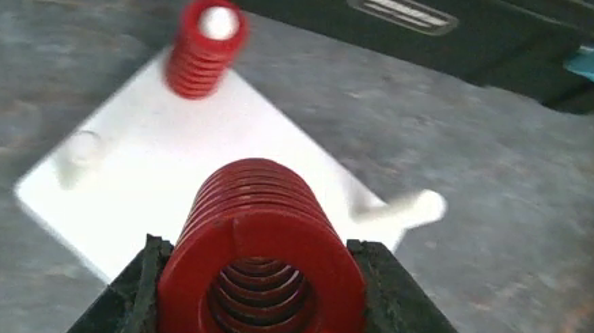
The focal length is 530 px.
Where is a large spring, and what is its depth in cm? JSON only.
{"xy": [263, 283], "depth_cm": 8.9}
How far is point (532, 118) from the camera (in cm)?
37.2
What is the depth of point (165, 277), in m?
0.076
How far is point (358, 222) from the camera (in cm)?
27.7
